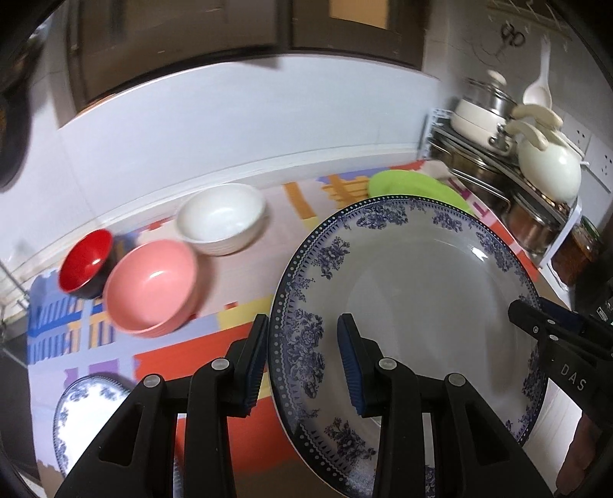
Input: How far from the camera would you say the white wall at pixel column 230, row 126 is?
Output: It's roughly 30.4 cm from the lens.
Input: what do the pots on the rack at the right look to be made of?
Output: Metal, some with white enamel
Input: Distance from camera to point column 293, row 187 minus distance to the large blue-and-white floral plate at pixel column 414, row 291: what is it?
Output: Around 24.6 cm deeper.
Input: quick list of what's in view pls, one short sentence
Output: There are floral plates, several bowls, a colorful patterned mat, pots on a rack, scissors, a white spoon and black gripper fingers.
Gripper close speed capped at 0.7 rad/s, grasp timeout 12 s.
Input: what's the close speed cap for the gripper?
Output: 0.7 rad/s
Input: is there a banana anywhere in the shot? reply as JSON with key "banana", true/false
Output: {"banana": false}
